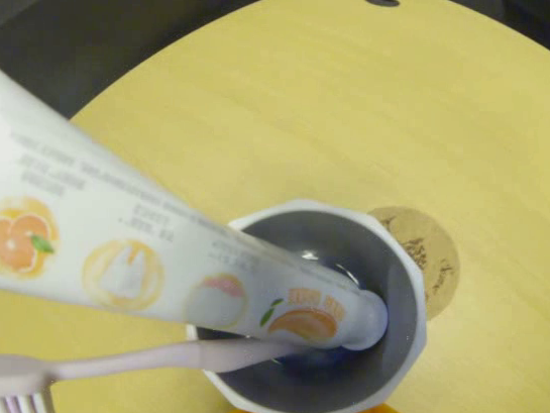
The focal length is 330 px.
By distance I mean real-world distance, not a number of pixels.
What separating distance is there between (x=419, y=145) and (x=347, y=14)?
0.229 metres

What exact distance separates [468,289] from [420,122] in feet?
0.527

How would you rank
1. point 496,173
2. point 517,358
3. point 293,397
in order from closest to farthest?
point 293,397 → point 517,358 → point 496,173

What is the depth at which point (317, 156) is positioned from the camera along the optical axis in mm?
248

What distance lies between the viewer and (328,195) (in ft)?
0.767

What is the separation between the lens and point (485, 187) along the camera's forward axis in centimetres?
22.1

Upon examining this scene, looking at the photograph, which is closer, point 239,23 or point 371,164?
point 371,164

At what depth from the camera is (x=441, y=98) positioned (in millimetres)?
260

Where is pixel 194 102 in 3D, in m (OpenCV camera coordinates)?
(-0.077, -0.114, 0.287)

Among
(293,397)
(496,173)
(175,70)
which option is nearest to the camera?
(293,397)

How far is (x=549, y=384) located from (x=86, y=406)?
399 millimetres

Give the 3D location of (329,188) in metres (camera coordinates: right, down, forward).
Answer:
(0.040, -0.016, 0.236)

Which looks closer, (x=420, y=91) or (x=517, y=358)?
(x=517, y=358)

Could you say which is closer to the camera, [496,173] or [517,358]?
[517,358]

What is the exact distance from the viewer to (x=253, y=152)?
256 millimetres

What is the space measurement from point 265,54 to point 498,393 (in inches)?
15.81

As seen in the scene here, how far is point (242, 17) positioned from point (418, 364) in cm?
44.0

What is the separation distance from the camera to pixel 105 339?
8.58 inches

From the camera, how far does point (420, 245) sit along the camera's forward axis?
208 mm

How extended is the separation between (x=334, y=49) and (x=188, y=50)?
0.160m

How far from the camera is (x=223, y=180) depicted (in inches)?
9.86

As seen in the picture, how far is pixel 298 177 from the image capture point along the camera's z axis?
0.797ft

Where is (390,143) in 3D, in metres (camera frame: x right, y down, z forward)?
(0.091, -0.060, 0.245)
